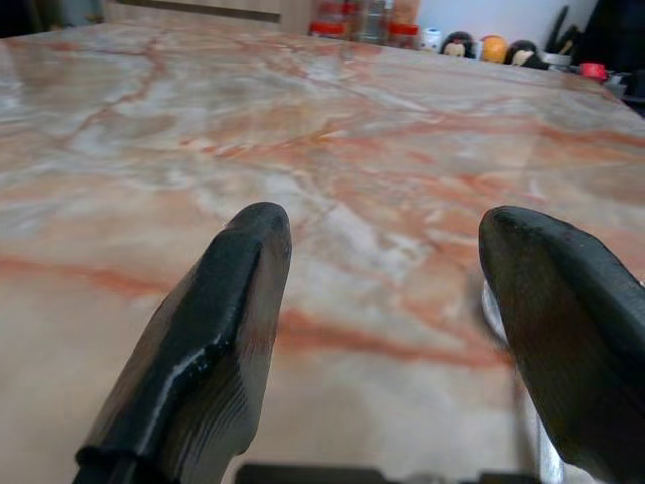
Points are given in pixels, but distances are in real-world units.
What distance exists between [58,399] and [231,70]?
1.632ft

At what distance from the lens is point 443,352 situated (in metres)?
0.164

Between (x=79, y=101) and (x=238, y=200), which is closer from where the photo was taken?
(x=238, y=200)

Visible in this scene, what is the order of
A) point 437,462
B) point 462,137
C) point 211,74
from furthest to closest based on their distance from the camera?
point 211,74 → point 462,137 → point 437,462

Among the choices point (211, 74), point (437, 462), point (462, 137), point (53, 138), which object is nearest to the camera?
point (437, 462)

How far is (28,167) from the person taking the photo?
262 millimetres

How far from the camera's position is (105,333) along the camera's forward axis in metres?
0.154

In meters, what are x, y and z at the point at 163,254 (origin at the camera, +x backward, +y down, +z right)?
(-0.199, 0.009, -0.078)

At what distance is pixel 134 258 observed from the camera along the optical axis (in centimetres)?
19.0

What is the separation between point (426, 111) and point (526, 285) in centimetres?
41.9

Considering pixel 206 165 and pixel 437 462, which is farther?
pixel 206 165

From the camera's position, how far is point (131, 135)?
32.1cm

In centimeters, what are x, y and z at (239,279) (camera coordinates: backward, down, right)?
(-6.3, 0.7, -1.3)

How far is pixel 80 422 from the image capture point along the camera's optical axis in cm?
12.3

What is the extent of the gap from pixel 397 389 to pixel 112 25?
2.940 ft

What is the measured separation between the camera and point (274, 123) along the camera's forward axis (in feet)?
1.243

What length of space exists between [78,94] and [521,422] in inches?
17.92

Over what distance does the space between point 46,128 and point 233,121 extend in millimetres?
148

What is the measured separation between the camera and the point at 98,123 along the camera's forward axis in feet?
1.107

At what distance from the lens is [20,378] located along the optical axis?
13.5 cm

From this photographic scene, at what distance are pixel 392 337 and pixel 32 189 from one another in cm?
22.7

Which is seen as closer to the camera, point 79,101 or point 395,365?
point 395,365

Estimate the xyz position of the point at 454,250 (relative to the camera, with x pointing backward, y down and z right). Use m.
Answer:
(-0.228, 0.008, 0.073)
